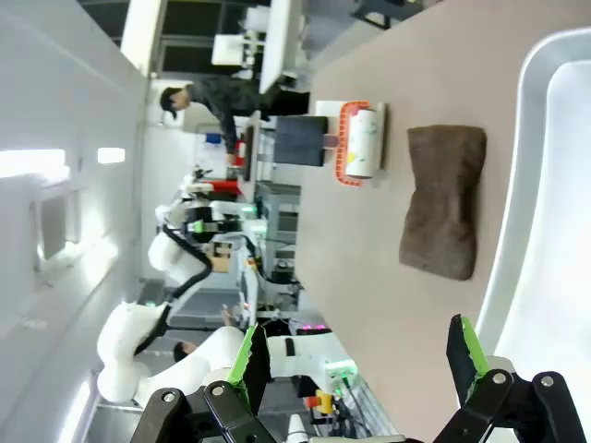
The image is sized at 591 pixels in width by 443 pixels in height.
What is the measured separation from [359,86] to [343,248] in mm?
315

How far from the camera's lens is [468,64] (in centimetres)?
30.5

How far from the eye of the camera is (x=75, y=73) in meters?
2.420

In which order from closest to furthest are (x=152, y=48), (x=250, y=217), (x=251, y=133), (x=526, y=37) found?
(x=526, y=37) < (x=251, y=133) < (x=250, y=217) < (x=152, y=48)

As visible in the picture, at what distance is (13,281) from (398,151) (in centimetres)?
247.4

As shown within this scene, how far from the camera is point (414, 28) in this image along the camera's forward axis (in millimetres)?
400

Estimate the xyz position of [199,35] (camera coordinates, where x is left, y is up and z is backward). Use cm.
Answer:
(146.8, 318.1, -471.1)

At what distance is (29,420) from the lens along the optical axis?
5.297 feet

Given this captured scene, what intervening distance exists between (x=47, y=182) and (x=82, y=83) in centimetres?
111.9

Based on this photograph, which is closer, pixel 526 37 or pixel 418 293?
pixel 526 37

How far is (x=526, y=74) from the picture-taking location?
20.8cm

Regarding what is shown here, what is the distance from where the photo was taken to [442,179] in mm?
343

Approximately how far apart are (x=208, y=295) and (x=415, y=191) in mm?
5279

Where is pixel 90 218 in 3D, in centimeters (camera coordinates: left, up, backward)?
(212.9, 14.0, -315.6)

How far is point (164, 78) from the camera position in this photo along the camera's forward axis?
16.011 ft

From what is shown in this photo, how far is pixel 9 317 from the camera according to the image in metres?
1.649

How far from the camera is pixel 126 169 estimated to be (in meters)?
4.304

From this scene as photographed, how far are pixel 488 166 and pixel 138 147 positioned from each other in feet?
17.567

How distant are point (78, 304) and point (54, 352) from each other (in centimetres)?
67.9

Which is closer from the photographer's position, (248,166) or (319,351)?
(319,351)

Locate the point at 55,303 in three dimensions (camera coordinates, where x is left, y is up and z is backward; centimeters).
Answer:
(200.7, -61.4, -235.7)

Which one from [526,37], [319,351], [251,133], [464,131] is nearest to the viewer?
[526,37]
